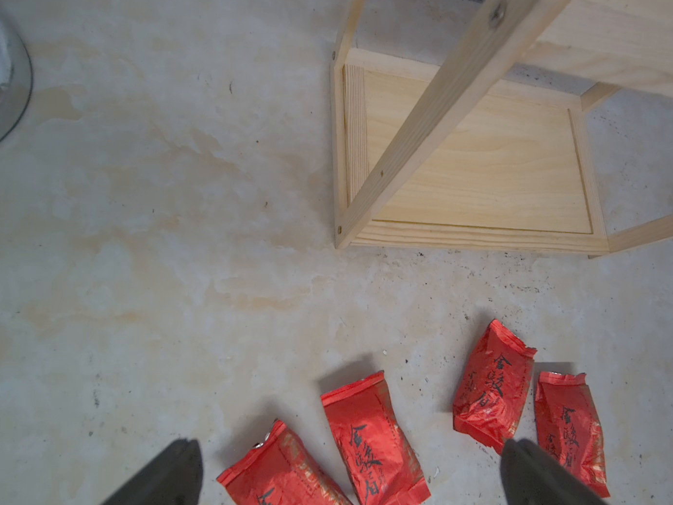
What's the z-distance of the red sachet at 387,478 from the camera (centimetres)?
It's 24.5 centimetres away.
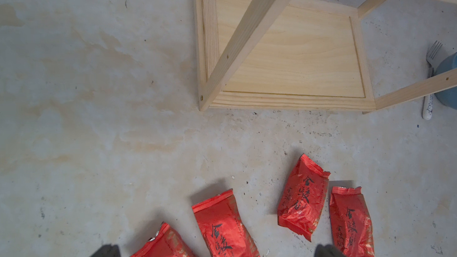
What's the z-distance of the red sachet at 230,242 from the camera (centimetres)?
It's 24.5 centimetres away.
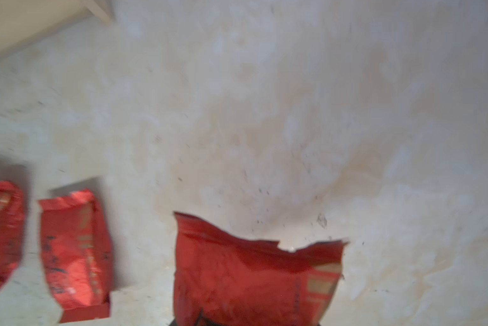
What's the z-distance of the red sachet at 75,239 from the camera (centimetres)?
It's 16.6 centimetres away.
